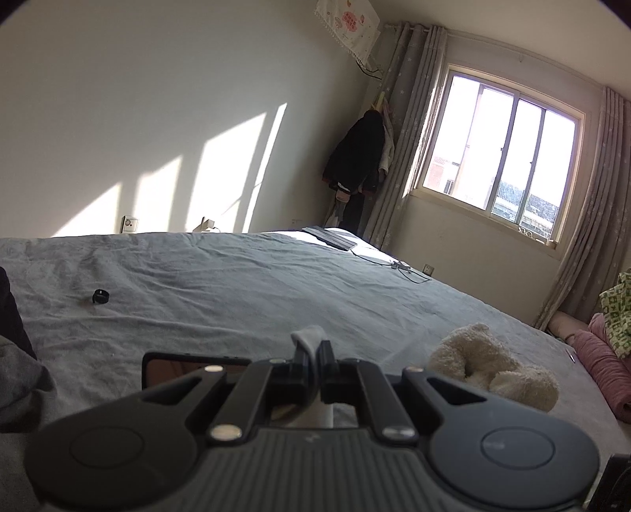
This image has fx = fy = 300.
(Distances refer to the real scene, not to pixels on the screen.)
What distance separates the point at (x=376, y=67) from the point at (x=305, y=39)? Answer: Around 3.2 ft, point to point.
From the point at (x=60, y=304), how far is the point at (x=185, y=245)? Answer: approx 1.3 ft
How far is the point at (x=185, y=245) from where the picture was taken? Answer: Somewhere near 2.4 ft.
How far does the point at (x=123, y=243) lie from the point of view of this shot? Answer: 1.9 ft, roughly.
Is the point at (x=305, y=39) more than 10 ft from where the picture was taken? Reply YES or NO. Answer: NO.
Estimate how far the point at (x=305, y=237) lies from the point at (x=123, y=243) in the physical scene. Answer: approx 2.7 ft
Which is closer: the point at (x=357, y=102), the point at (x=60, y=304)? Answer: It looks like the point at (x=60, y=304) is nearer.
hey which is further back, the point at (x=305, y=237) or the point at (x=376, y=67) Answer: The point at (x=376, y=67), I'd say.
